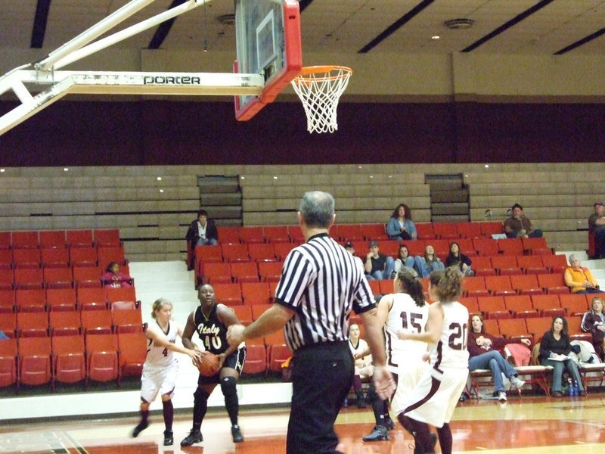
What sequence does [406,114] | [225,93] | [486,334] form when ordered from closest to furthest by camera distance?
[225,93] < [486,334] < [406,114]

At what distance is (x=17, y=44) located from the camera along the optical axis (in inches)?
759

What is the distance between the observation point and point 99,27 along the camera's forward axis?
7688 millimetres

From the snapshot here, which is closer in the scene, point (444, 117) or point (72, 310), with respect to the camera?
point (72, 310)

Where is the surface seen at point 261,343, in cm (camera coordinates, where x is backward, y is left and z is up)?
(-1340, 61, -173)

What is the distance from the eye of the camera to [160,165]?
2045cm

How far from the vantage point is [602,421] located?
10.0 metres

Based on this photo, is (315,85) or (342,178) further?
(342,178)

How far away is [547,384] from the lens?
13.8 meters

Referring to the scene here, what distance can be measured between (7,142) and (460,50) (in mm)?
10638

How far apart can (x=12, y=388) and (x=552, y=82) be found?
15323 mm

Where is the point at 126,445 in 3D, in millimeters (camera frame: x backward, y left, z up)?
(-9367, 1822, -2261)

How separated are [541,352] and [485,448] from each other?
576 centimetres

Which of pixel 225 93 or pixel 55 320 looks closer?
pixel 225 93

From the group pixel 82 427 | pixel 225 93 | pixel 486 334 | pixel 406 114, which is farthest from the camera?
pixel 406 114

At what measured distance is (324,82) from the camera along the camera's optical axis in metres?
13.0

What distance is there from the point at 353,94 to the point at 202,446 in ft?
45.8

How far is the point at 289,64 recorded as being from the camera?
7.53 meters

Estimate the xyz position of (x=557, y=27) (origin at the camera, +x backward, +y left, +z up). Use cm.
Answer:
(-1961, -554, 432)

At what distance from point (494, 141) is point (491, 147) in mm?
171

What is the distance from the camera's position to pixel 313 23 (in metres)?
18.6

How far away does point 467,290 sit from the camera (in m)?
15.7

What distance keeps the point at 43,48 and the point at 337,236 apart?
7721mm
